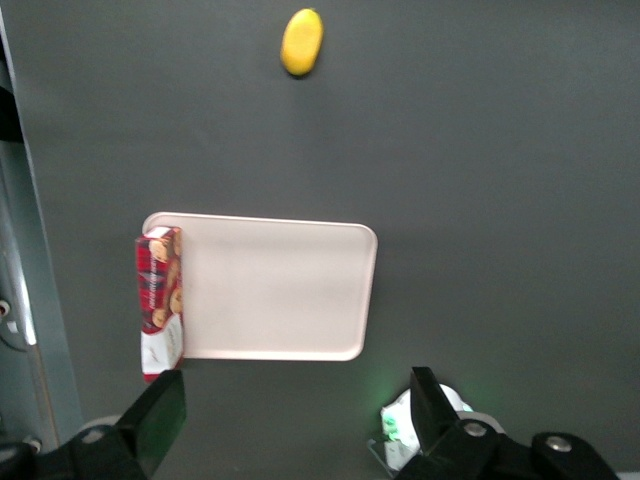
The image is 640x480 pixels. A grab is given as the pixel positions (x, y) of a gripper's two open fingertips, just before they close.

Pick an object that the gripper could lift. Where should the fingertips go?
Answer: [[131, 320], [185, 324]]

